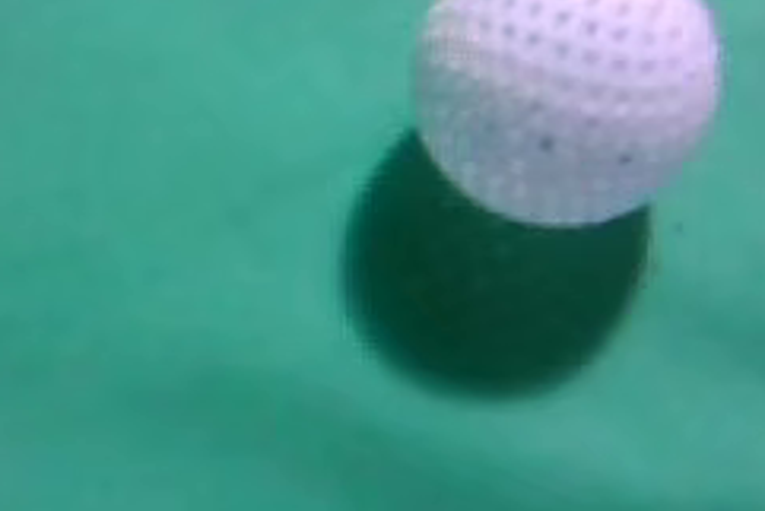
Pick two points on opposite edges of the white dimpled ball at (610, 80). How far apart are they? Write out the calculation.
Actual size ≈ 3.9 cm
Edge pixels: (417, 80), (718, 80)
Size in pixels = 718 − 417 = 301 px
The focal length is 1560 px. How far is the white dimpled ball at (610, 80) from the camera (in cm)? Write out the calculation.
Distance = focal length × actual size ÷ size in pixels = 1560 × 3.9 ÷ 301 = 20.2 cm
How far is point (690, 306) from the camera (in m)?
0.226
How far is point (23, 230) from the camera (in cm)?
24.0
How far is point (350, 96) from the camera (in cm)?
24.5
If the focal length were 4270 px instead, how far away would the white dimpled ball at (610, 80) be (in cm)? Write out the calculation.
Distance = focal length × actual size ÷ size in pixels = 4270 × 3.9 ÷ 301 = 55.3 cm
